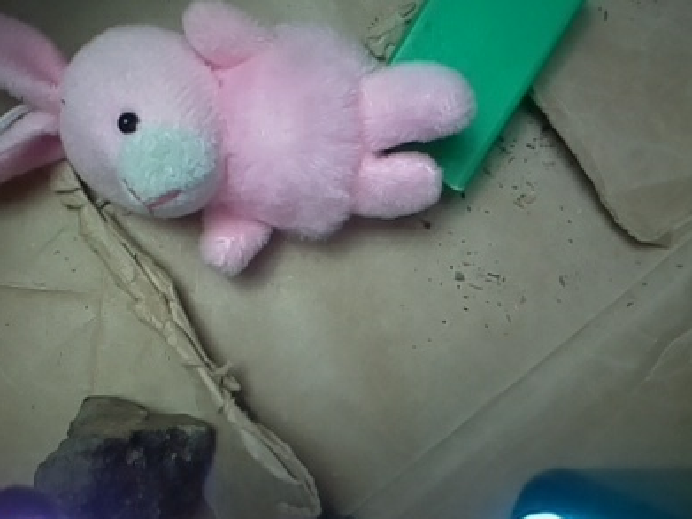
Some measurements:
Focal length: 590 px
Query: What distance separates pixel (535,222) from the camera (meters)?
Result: Maybe 0.164m.
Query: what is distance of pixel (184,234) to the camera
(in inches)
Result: Roughly 5.8in.
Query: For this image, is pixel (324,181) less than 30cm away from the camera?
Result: Yep.
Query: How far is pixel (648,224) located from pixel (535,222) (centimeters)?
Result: Just about 2.9cm.
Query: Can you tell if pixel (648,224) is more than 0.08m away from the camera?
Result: Yep.
